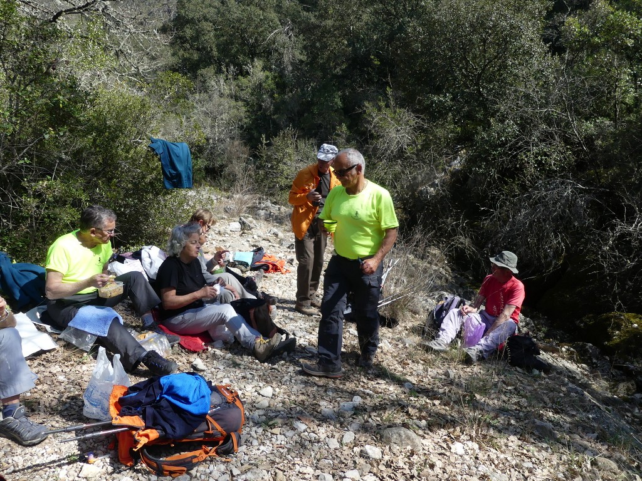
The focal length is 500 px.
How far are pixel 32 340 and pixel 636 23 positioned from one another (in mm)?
9922

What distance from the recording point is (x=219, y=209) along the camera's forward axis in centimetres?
968

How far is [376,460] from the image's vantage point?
303 cm

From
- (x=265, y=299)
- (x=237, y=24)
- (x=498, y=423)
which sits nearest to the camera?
(x=498, y=423)

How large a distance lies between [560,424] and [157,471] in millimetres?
2938

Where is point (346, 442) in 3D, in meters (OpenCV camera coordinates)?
(0.16, 1.29, 3.18)

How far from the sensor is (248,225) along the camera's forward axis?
8.79 metres

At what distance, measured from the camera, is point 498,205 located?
9008 millimetres

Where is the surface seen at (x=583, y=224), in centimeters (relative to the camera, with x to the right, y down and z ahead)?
(415, -25, 788)

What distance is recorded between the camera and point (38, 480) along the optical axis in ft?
8.48

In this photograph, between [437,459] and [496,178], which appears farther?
[496,178]

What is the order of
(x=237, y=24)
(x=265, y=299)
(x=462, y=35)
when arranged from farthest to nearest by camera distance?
(x=237, y=24) → (x=462, y=35) → (x=265, y=299)

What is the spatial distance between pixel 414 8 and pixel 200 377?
16281mm

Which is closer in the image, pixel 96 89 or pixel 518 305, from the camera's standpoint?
pixel 518 305

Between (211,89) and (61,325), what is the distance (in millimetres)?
15819

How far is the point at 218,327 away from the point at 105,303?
3.03ft

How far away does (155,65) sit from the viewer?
1410 cm

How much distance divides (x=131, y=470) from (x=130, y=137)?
5211 millimetres

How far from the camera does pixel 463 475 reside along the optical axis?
300cm

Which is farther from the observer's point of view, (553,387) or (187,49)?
(187,49)

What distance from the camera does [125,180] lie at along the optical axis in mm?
6977

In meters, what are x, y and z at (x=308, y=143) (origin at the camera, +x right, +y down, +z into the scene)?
(-0.39, -2.93, 15.03)

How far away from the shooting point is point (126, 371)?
359 cm
